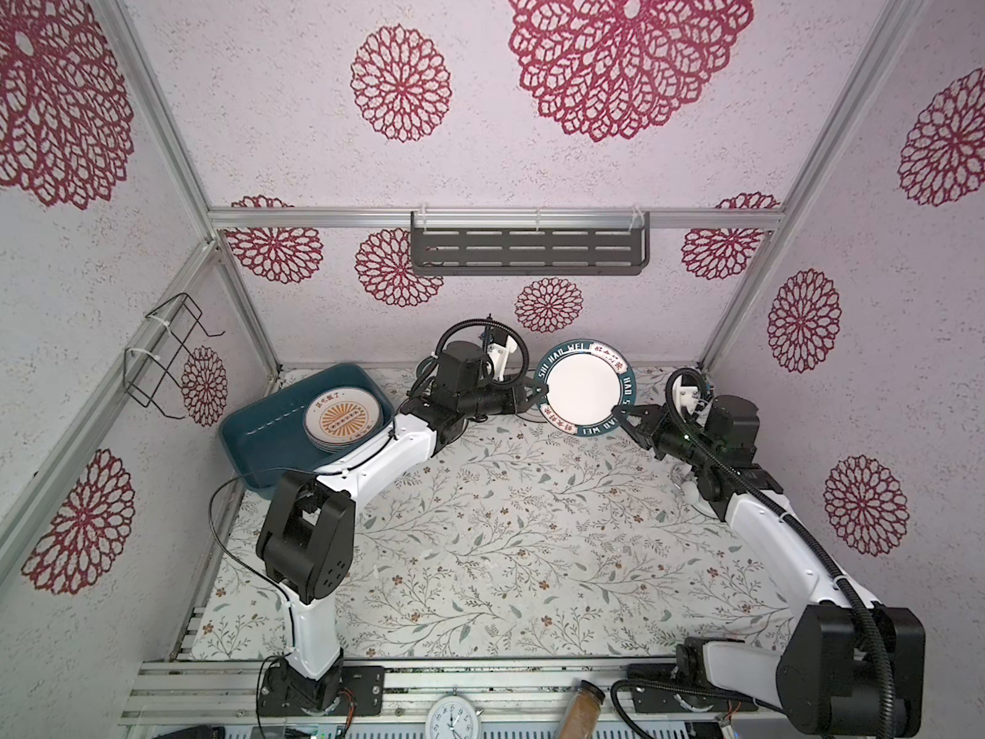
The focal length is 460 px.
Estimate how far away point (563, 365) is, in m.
0.84
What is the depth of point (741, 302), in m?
1.11
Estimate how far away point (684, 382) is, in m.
0.76
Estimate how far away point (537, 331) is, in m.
1.22
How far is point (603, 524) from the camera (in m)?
0.95
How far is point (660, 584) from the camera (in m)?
0.87
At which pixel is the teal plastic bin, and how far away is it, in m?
(300, 427), 1.052 m
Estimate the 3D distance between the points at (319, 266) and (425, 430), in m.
0.63
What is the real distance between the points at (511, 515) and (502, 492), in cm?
5.8
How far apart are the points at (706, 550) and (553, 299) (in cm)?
65.7
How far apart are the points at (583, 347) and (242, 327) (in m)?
0.84
